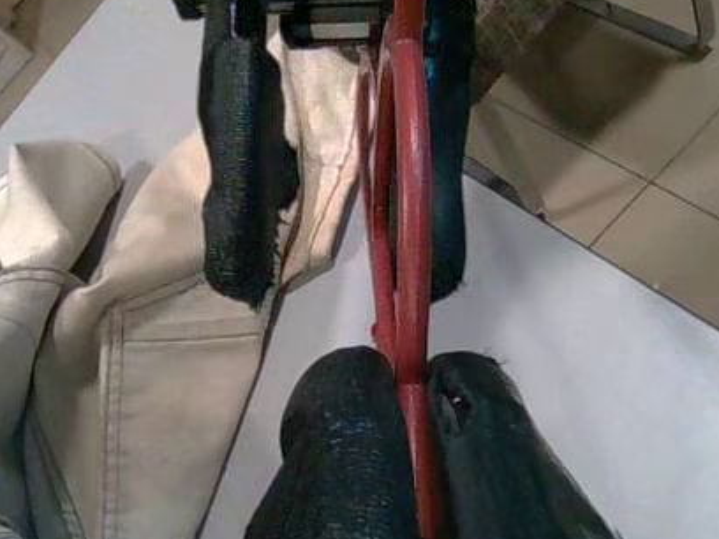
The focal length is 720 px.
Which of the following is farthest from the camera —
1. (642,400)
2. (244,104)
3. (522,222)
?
(522,222)

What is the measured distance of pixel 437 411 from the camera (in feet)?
0.262

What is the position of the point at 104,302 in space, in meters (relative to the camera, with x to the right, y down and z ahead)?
(-0.130, 0.017, 0.358)

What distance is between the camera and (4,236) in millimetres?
381

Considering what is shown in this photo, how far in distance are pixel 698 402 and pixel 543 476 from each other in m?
0.239

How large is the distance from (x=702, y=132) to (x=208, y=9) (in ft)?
3.466

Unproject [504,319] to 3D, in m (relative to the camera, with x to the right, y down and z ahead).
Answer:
(0.067, 0.024, 0.331)

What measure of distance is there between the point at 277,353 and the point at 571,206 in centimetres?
84.4

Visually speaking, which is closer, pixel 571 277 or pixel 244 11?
pixel 244 11

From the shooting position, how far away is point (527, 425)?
7.5 cm

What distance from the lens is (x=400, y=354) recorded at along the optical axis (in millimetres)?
90

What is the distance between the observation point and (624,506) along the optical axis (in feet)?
0.880

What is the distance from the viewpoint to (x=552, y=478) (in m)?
0.066

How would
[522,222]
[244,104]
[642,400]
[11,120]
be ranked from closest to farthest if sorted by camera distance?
[244,104] → [642,400] → [522,222] → [11,120]

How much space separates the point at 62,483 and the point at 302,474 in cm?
35.0

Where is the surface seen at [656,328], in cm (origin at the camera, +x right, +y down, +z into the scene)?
(12.2, 2.5, 29.5)

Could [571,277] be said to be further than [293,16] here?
Yes

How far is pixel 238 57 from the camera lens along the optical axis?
0.165 meters

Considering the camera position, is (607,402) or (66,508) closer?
(607,402)

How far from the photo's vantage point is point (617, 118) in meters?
1.155

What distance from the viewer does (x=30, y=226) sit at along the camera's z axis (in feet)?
1.263

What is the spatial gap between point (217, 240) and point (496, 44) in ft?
2.661

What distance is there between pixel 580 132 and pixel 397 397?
46.31 inches
